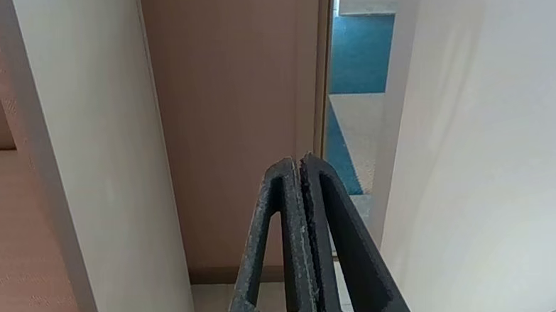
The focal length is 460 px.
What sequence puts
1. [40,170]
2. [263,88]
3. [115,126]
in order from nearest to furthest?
[40,170] < [115,126] < [263,88]

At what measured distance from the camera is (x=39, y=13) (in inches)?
16.58

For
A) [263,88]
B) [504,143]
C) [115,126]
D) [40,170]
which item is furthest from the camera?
[263,88]

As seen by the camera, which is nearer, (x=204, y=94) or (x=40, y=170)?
(x=40, y=170)

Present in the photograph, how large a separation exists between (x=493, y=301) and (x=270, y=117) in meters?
0.58

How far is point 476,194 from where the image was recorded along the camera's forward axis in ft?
2.57

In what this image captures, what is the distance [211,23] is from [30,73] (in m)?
0.50

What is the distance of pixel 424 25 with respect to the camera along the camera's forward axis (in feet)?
2.02

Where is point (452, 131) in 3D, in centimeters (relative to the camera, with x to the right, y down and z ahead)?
(26.1, -3.6, 70.9)

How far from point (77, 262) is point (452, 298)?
2.340ft

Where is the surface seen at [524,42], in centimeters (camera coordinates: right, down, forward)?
(34.4, -15.8, 67.4)

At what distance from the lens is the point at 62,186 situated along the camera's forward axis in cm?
42.5

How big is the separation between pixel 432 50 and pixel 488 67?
0.10 metres

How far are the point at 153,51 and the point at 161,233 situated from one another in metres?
0.33

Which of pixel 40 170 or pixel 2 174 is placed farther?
pixel 2 174

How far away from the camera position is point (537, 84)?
2.350 feet

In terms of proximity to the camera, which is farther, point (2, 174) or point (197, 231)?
point (197, 231)

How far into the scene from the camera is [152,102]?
0.83m

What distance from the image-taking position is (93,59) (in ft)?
1.80

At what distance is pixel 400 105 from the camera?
662 mm

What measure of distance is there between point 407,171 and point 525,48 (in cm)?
23.3

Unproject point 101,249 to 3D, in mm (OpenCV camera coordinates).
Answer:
(-197, 104, 502)

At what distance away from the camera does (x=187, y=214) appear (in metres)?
1.00
